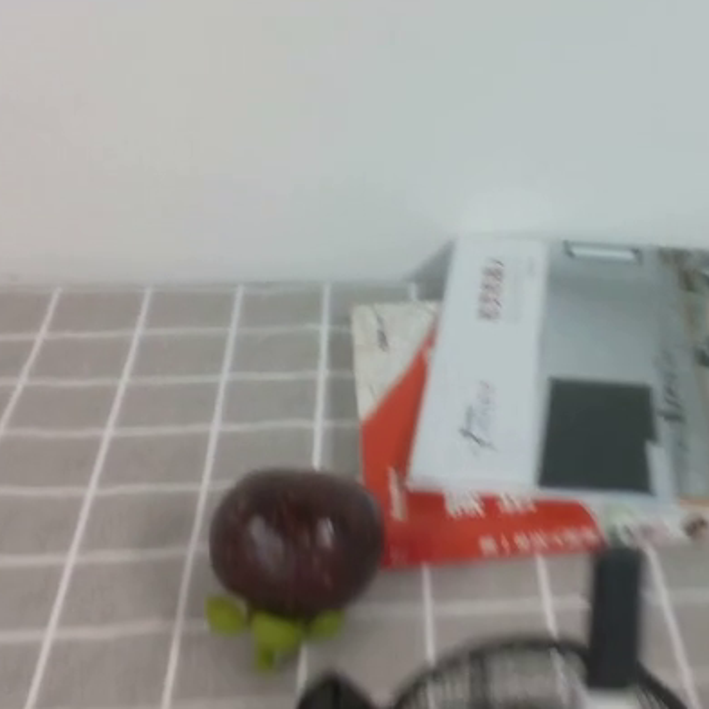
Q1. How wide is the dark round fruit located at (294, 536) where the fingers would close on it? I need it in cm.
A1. 6.7

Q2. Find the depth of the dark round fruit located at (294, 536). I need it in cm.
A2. 41.8

